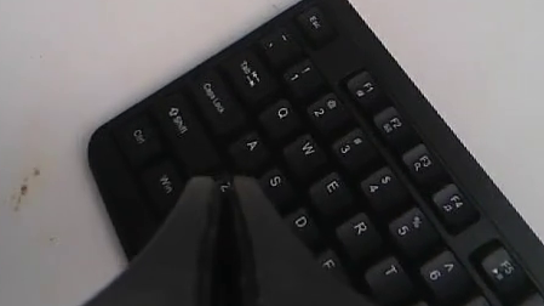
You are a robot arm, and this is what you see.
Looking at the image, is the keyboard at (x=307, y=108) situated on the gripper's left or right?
Right

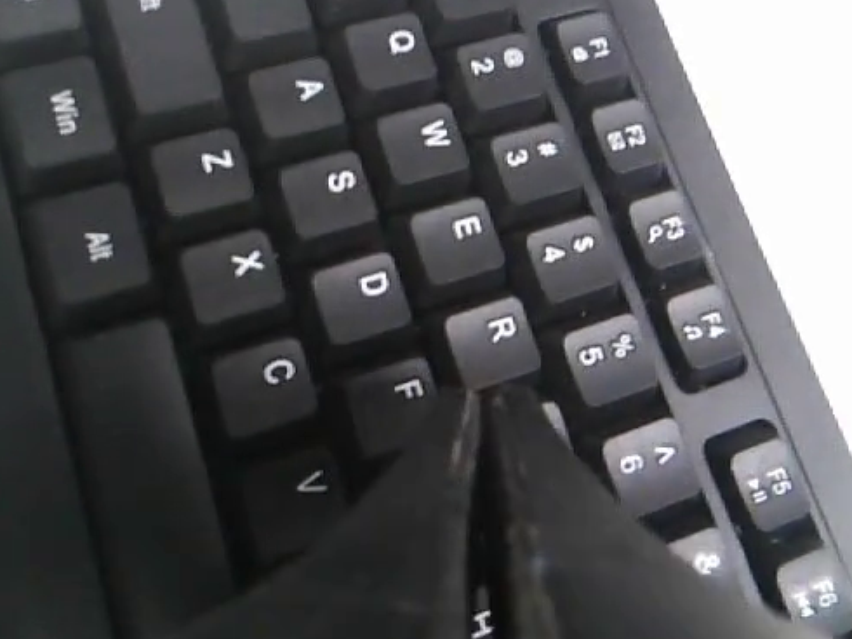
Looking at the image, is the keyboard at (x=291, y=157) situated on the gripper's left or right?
Left

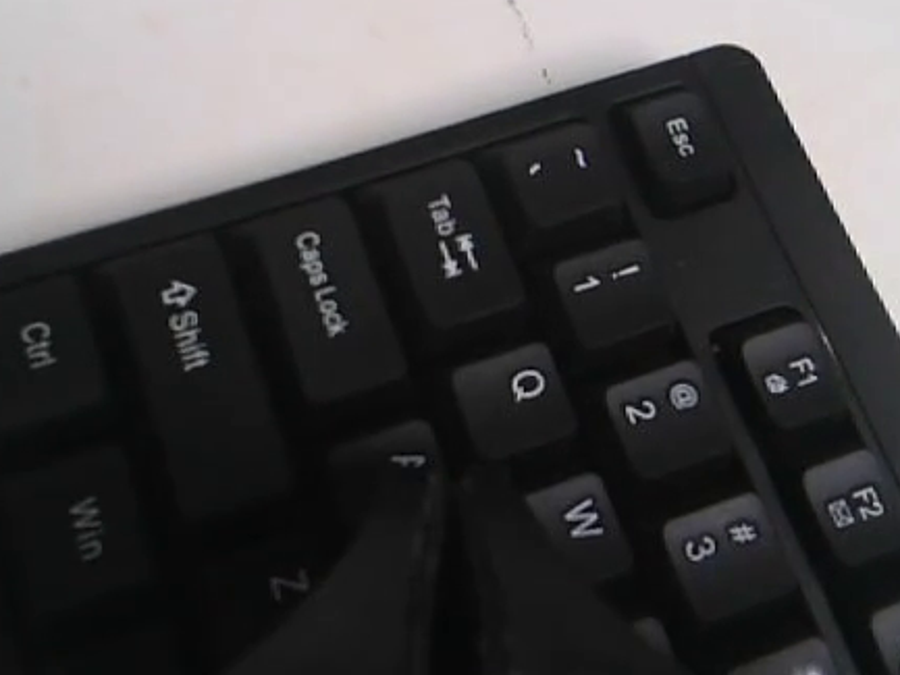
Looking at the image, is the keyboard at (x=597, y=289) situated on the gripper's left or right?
Right

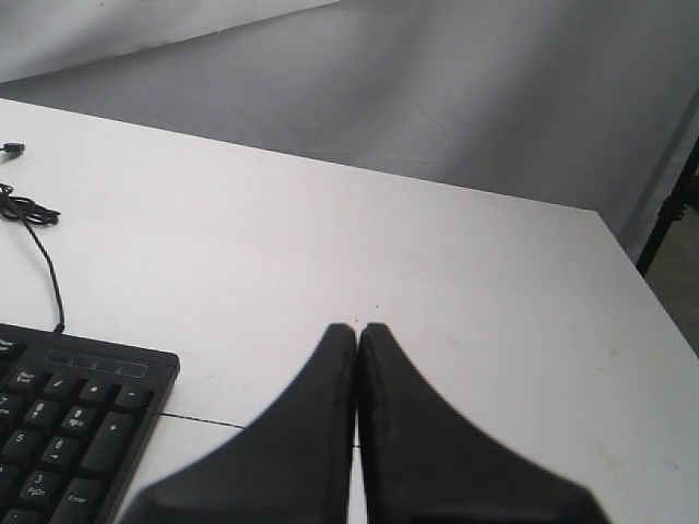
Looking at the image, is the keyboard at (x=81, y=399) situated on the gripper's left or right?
Left

